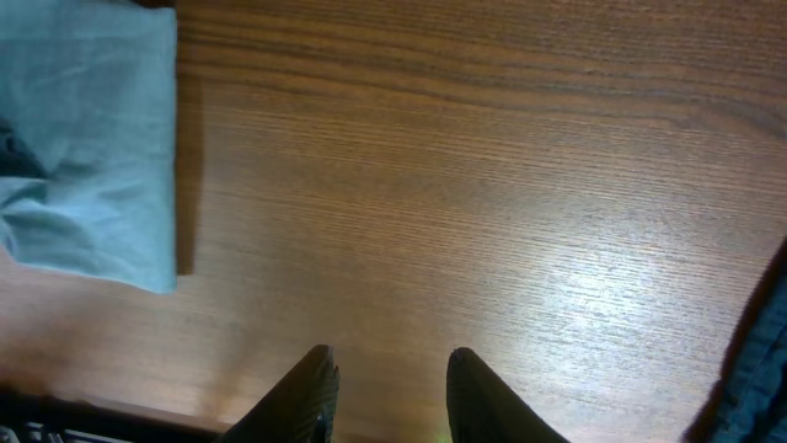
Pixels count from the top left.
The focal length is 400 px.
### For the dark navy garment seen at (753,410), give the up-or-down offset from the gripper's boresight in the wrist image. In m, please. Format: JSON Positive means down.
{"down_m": 0.137}

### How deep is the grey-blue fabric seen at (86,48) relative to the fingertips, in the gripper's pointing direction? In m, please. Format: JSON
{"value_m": 0.176}

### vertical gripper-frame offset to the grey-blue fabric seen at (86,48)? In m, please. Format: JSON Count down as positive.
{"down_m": -0.067}

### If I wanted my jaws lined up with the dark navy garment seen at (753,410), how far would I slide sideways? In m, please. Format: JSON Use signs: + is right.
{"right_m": 0.223}

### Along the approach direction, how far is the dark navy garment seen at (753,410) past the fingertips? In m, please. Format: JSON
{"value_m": 0.104}

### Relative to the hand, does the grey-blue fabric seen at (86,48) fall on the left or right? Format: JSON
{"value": "left"}

